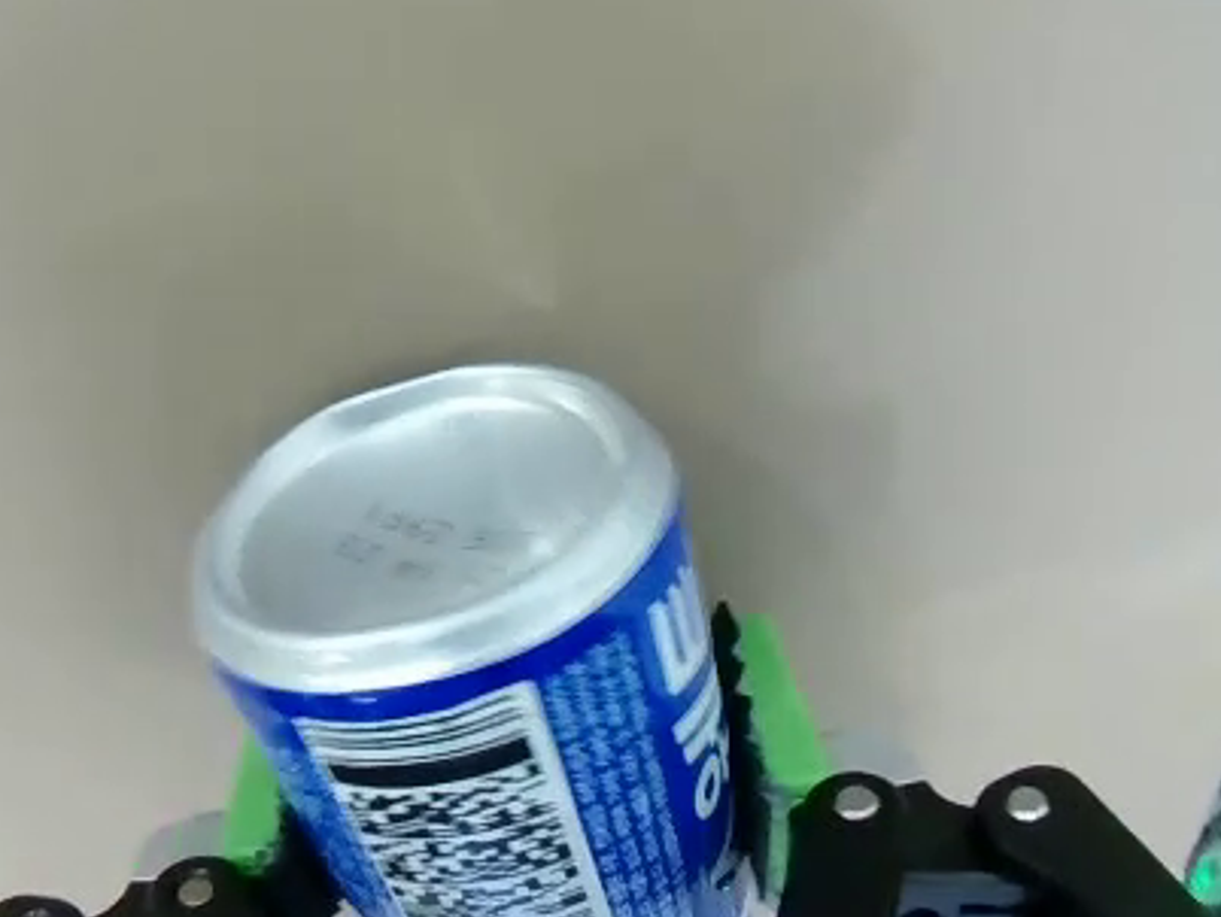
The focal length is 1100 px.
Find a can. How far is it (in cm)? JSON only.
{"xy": [454, 611], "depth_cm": 9.4}
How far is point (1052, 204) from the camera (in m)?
0.136
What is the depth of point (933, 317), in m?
0.141
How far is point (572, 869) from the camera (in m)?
0.105
